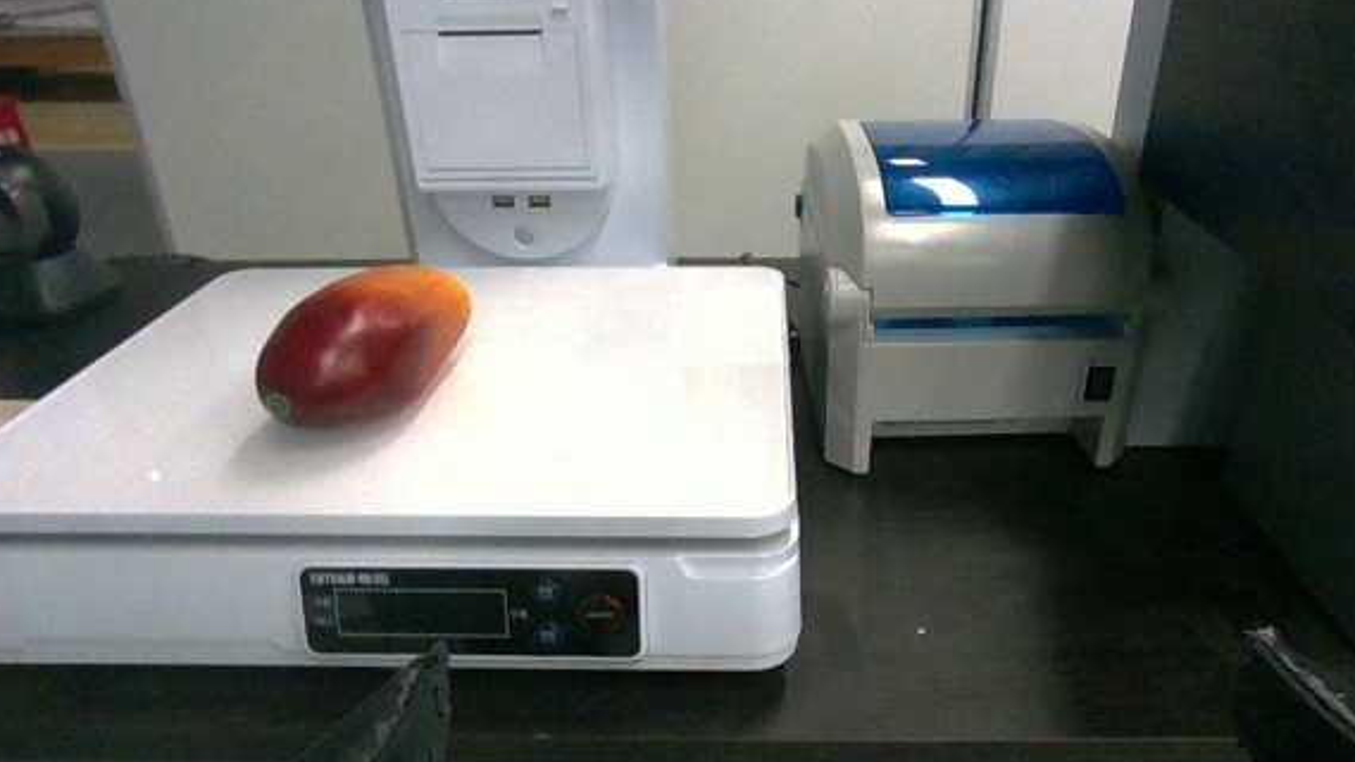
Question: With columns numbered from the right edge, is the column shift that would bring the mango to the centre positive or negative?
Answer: negative

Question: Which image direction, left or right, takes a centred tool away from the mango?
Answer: right

